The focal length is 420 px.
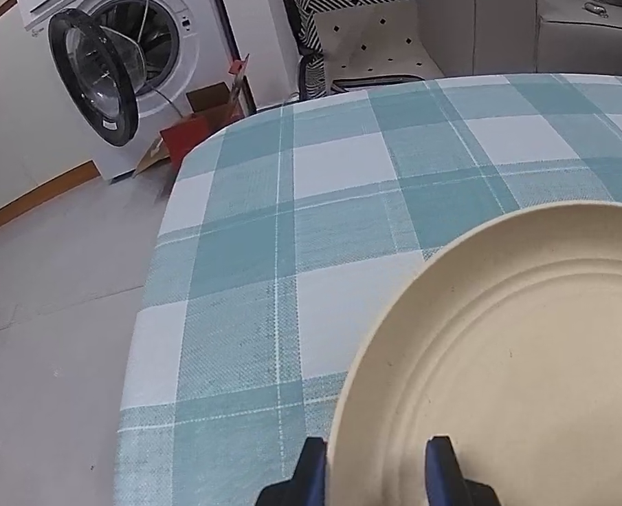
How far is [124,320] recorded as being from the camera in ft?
3.115

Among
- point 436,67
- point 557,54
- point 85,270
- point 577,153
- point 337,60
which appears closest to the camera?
point 577,153

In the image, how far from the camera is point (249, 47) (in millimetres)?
1216

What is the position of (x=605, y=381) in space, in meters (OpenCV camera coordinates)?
(0.104, 0.042, 0.118)

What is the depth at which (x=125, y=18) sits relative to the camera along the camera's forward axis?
1055 mm

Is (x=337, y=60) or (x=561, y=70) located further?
(x=337, y=60)

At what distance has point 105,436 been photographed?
73.4 cm

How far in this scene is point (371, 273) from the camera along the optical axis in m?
0.243

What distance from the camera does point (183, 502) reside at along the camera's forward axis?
0.171m

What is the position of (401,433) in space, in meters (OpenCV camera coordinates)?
(0.028, 0.057, 0.122)

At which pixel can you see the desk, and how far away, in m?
[314,213], 0.296 m

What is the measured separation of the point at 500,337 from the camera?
13.6 centimetres

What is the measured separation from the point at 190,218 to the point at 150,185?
1148 millimetres

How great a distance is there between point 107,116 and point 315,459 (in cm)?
134.2

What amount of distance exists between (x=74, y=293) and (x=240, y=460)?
3.681 ft

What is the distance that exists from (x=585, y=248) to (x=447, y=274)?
0.061 m

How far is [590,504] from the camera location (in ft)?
0.309

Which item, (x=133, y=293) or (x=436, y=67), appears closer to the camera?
(x=133, y=293)
